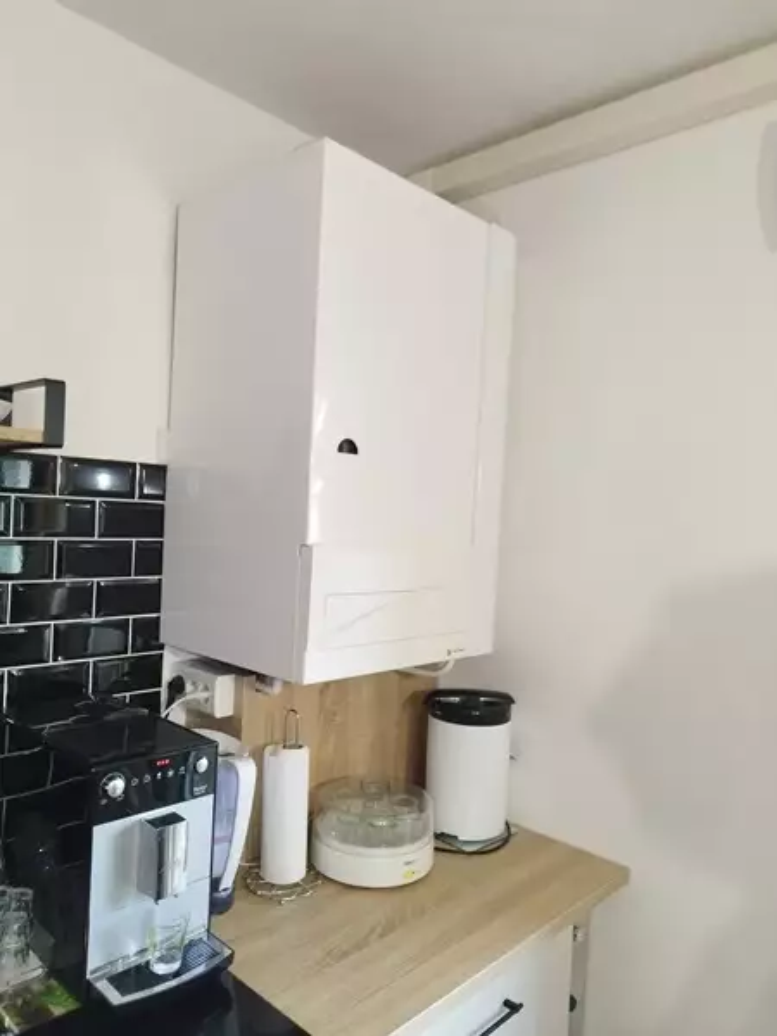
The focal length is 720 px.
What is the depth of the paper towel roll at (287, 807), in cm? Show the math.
Edge pixels: (286, 746), (283, 886)
Physical span: about 25.4 cm
Apparent span = sqrt((286 - 283)^2 + (886 - 746)^2) = 140 px
Depth = focal length * physical span / apparent span = 720 * 25.4 / 140 = 130.6 cm
